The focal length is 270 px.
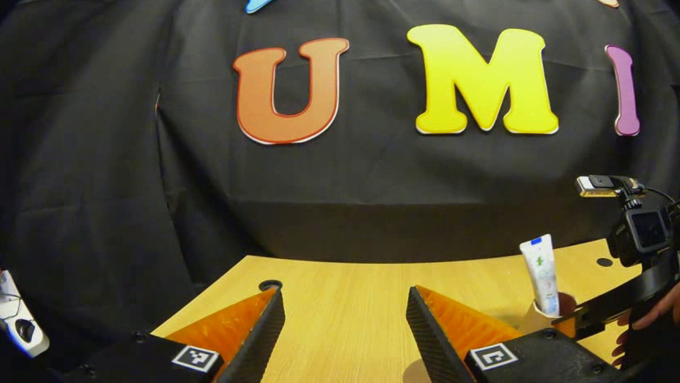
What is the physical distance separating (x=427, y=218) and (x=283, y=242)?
0.327 m

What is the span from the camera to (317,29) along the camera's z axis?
0.538 m

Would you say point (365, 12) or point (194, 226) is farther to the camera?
point (194, 226)

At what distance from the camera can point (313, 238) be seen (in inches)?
22.31

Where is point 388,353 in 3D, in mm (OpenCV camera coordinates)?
(62, 247, 282)

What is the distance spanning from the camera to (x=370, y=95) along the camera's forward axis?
53.9 cm

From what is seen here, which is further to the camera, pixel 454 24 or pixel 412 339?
pixel 454 24

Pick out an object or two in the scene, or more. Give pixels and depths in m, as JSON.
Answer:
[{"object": "toothpaste tube", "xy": [540, 274], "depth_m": 0.233}, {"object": "cup", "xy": [535, 316], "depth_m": 0.219}]

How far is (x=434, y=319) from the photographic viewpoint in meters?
0.105

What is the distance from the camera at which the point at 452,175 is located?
1.672 feet

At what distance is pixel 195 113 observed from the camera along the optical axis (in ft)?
1.831

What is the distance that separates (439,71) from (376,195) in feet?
1.133

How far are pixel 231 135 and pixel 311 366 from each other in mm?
573

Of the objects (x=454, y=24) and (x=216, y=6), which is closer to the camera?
(x=454, y=24)

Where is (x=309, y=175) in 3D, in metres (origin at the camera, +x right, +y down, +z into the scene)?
(-0.069, -0.040, 0.573)

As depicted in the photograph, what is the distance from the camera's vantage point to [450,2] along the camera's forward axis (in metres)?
0.435

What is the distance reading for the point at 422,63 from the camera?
49.7 cm

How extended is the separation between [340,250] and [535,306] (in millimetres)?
411
